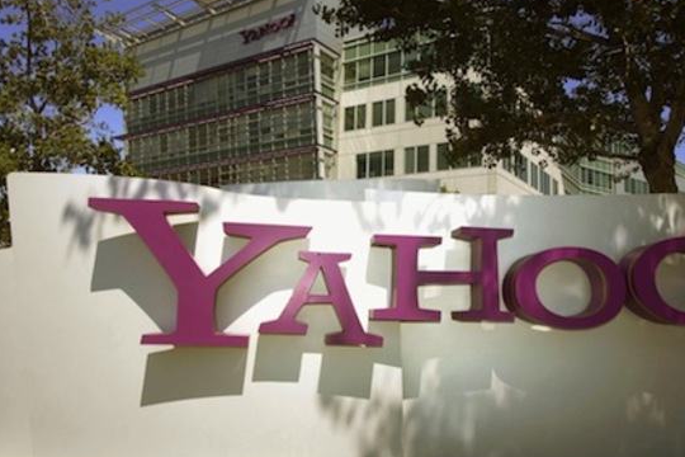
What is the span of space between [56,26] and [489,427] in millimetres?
17771

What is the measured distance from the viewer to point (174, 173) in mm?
44630

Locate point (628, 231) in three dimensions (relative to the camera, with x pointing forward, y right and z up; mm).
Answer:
(6508, 3238, -36)

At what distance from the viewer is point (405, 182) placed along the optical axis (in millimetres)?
10094

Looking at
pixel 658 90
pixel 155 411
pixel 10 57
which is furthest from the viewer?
pixel 10 57

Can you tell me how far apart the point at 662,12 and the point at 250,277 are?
7.78 metres

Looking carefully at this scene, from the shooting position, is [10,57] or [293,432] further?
[10,57]

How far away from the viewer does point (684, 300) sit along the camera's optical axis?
6.57m

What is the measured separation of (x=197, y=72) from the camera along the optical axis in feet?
142

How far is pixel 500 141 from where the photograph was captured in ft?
40.4

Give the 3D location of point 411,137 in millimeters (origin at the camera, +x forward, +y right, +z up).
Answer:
(35870, 4290, 5614)

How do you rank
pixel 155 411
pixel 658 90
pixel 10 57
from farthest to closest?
pixel 10 57 → pixel 658 90 → pixel 155 411

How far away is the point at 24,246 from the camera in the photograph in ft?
19.1

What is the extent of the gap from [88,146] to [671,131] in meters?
15.2

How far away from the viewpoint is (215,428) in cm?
573

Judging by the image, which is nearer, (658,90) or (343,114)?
(658,90)

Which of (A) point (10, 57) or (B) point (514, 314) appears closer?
(B) point (514, 314)

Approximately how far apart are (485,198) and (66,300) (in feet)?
14.8

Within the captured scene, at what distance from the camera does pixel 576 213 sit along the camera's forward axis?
6.50m

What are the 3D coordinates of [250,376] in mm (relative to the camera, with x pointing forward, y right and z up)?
(5791, -910, -1465)

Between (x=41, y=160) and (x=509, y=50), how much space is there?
13.9m

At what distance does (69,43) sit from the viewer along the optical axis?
18.0 metres

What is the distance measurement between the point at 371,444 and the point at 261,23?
38.7 metres
